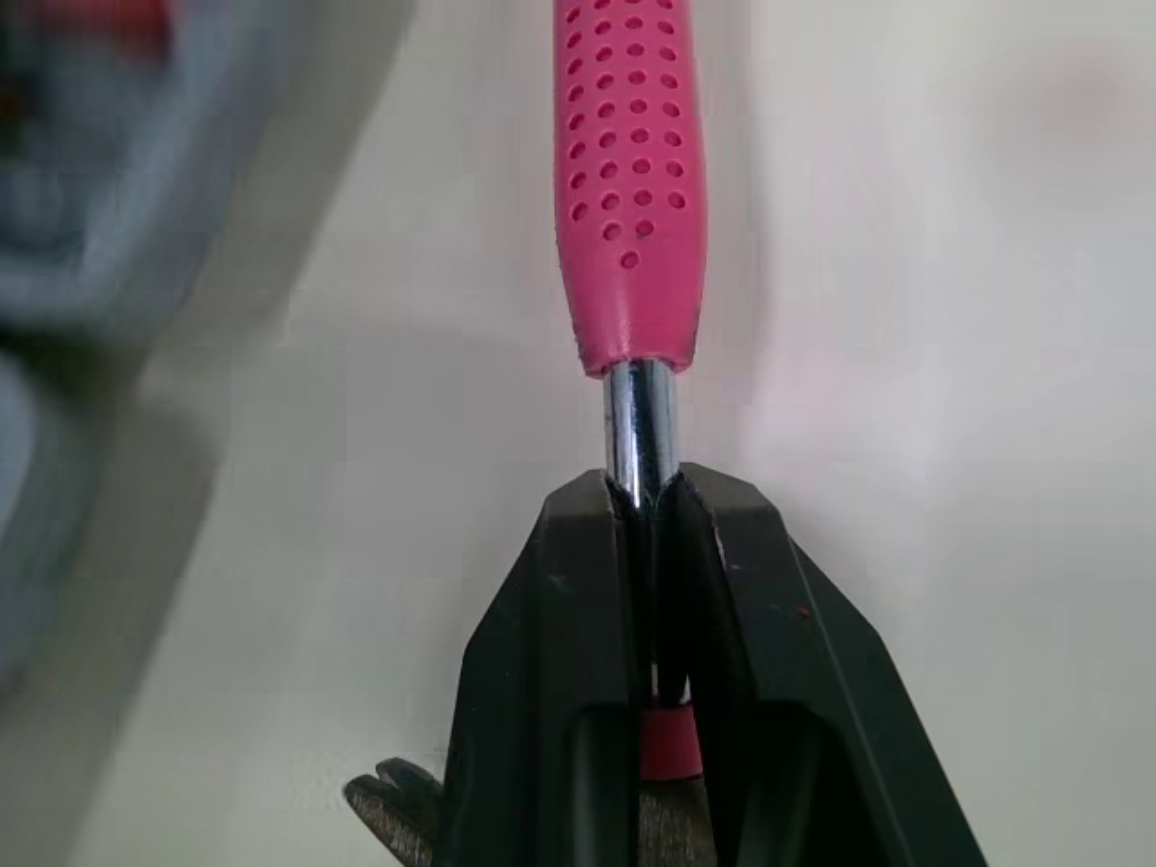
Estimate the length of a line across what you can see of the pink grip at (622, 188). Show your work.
Real size ≈ 2.2 cm
Edges: (555, 189), (704, 187)
Apparent size = √((704 - 555)² + (189 - 187)²) = 149 px
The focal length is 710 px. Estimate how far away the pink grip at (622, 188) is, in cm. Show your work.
Distance from the camera = focal length × real size / apparent size = 710 × 2.2 / 149 = 10.5 cm
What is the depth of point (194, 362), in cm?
11.9
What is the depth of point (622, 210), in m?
0.10
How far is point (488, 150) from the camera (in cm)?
13.4
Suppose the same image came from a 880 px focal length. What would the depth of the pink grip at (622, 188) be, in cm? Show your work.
Distance from the camera = focal length × real size / apparent size = 880 × 2.2 / 149 = 13.0 cm
